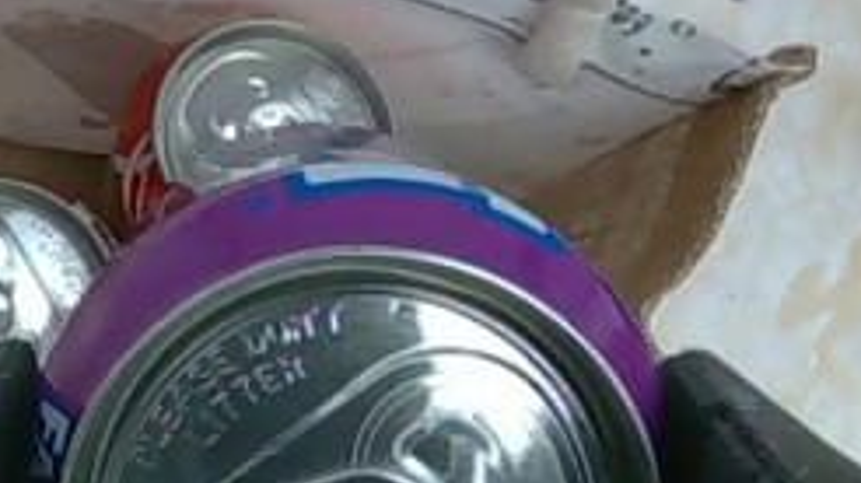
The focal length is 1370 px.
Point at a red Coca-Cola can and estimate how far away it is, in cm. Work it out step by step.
Pixel: (211, 106)
Edges: (112, 156), (356, 59)
Size in pixels = sqrt((356 - 112)^2 + (156 - 59)^2) = 263 px
Real size ≈ 5.8 cm
Distance from the camera = focal length * real size / size in pixels = 1370 * 5.8 / 263 = 30.2 cm
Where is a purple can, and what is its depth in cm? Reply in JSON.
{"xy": [351, 411], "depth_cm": 11.7}
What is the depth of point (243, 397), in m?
0.117
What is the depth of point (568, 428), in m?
0.119
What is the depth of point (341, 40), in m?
0.315
